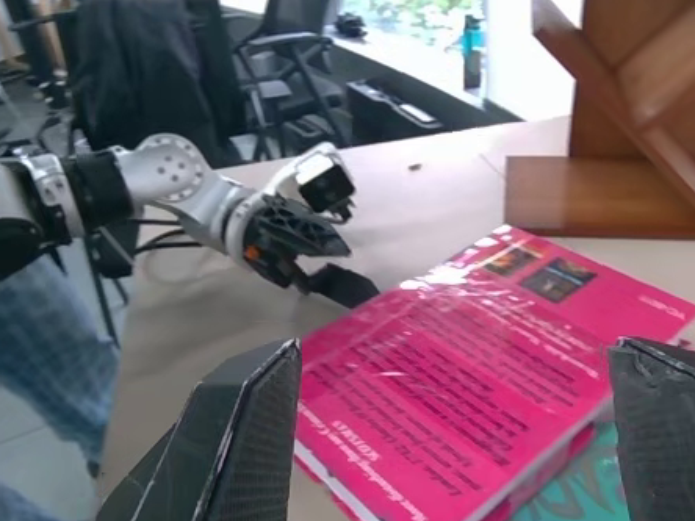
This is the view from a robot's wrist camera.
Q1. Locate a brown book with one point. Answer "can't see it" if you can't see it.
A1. can't see it

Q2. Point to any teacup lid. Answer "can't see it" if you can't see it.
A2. can't see it

